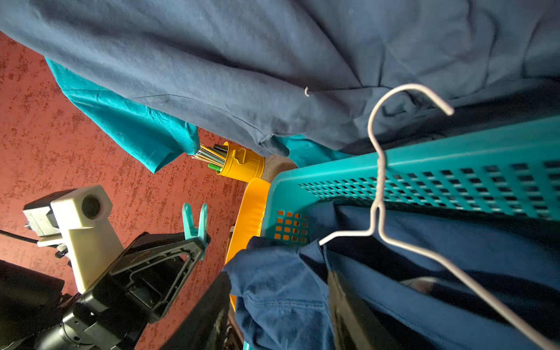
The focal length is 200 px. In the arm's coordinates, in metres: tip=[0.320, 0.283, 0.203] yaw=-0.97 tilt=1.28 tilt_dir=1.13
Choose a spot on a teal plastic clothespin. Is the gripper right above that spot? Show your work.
Teal plastic clothespin: pixel (193, 232)
Spot straight below the gripper: (404, 287)
Offset right in the picture ≈ -0.122 m
Offset up in the picture ≈ 0.043 m
Picture right, in the arm's axes = (cos(yaw), sin(yaw)) = (cos(-0.97), sin(-0.97)) = (0.565, -0.825)
Picture up, in the arm's axes = (-sin(yaw), cos(yaw)) = (0.825, 0.565)
Move = offset right × picture right + offset up × picture up = -0.122 × (0.565, -0.825) + 0.043 × (0.825, 0.565) = (-0.033, 0.125) m
New position = tip + move = (0.320, 0.283) + (-0.033, 0.125) = (0.287, 0.408) m
Distance to move = √((-0.033)² + 0.125²) = 0.129 m
Lined up (within 0.02 m)? 0.129 ≥ 0.02, so no
